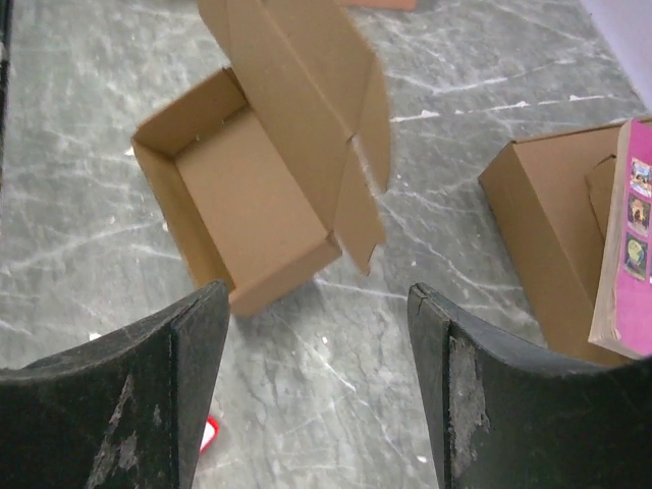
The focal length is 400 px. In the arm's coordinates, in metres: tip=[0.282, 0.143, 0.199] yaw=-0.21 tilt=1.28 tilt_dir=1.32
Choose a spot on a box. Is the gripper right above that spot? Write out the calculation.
Box: at (257, 162)
Going straight down, the gripper lands at: (301, 353)
Error right in the picture ≈ -0.046 m
Error up in the picture ≈ 0.158 m
Picture right, in the arm's axes = (cos(yaw), sin(yaw)) = (cos(-0.21), sin(-0.21)) = (0.978, -0.208)
Picture up, in the arm's axes = (-sin(yaw), cos(yaw)) = (0.208, 0.978)
Move = error right × picture right + error up × picture up = -0.046 × (0.978, -0.208) + 0.158 × (0.208, 0.978) = (-0.012, 0.164) m
New position = tip + move = (0.282, 0.143) + (-0.012, 0.164) = (0.270, 0.307) m
Distance to move = √((-0.012)² + 0.164²) = 0.164 m
Lined up (within 0.02 m)? 0.164 ≥ 0.02, so no
